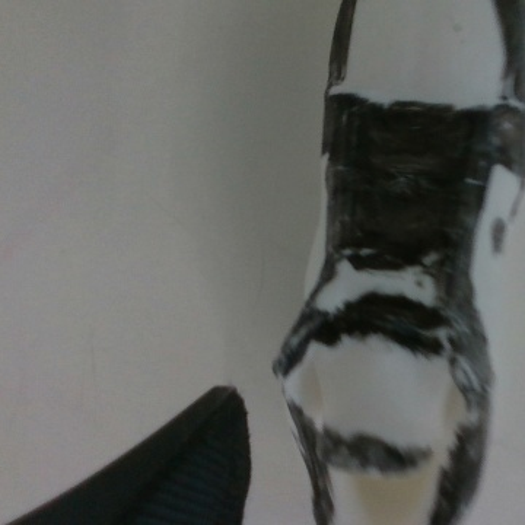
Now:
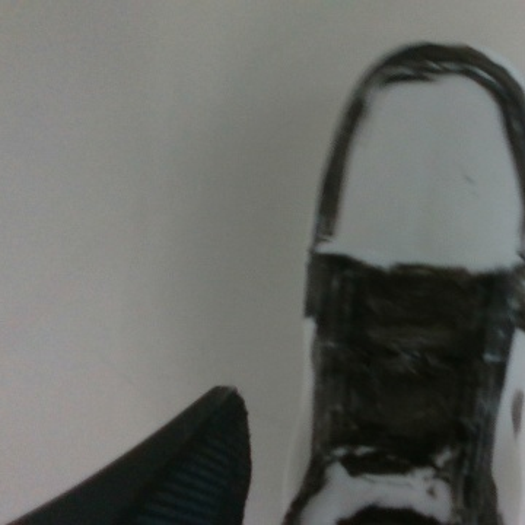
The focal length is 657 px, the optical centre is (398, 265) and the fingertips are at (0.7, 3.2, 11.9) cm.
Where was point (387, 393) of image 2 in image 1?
[386, 207]
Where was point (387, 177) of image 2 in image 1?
[388, 26]
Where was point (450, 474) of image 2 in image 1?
[435, 270]
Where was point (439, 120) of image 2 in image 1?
out of view
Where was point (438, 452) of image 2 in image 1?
[425, 254]
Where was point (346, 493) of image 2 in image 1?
[352, 282]
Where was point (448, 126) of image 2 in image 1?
out of view
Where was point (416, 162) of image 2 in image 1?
[413, 13]
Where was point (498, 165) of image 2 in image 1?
[483, 16]
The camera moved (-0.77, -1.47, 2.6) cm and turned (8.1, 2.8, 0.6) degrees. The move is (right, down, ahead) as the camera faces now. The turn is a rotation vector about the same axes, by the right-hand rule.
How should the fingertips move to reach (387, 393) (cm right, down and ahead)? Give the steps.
In image 1: (386, 207)
Lens distortion: small
With the camera's turn undone = (386, 207) rotated by (-8.1, -2.8, -0.6) degrees = (354, 300)
Shift in y = 300 - 393 = -93 px
Pixels from centre = 300 - 265 = 35 px
Depth = (focal length · move down - pixels from centre · move ahead) / shift = (657 · (-1.47) - 35 · 2.6) / (-93) = (-965.79 - 91) / (-93) = -1056.79 / (-93) = 11.4 cm
Right of the camera = (x - centre x) · depth / focal length = (387 - 398) · 11.4 / 657 = -0.2 cm
Down from the camera = (y - centre y) · depth / focal length = (393 - 265) · 11.4 / 657 = 2.2 cm
Offset = (right, down, depth) - fingertips = (-0.2, 2.2, 11.4) - (0.7, 3.2, 11.9) = (-0.9, -1.0, -0.5) cm
Between the fingers? maybe
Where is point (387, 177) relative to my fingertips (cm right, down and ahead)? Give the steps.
In image 1: (388, 26)
Lens distortion: small
With the camera's turn undone = (388, 26) rotated by (-8.1, -2.8, -0.6) degrees = (355, 127)
Shift in y = 127 - 177 = -50 px
Pixels from centre = 127 - 265 = -138 px
Depth = (focal length · move down - pixels from centre · move ahead) / shift = (657 · (-1.47) - (-138) · 2.6) / (-50) = (-965.79 - (-358.8)) / (-50) = -606.99 / (-50) = 12.1 cm
Right of the camera = (x - centre x) · depth / focal length = (387 - 398) · 12.1 / 657 = -0.2 cm
Down from the camera = (y - centre y) · depth / focal length = (177 - 265) · 12.1 / 657 = -1.6 cm
Offset = (right, down, depth) - fingertips = (-0.2, -1.6, 12.1) - (0.7, 3.2, 11.9) = (-0.9, -4.8, 0.2) cm
Between the fingers? no
